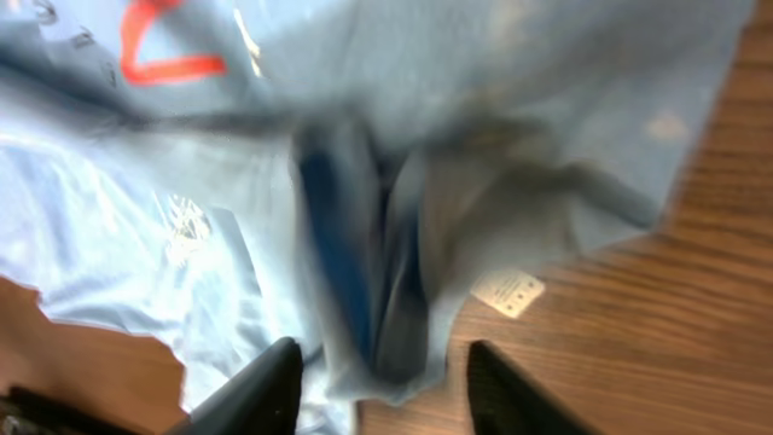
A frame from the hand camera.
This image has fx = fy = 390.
I'm aiming for the label at 509,289: left or right from here?
right
What advance is still needed to bring the fingertips level with the label at 509,289? Report lengths in mm. Roughly is fine. Digits only.
76
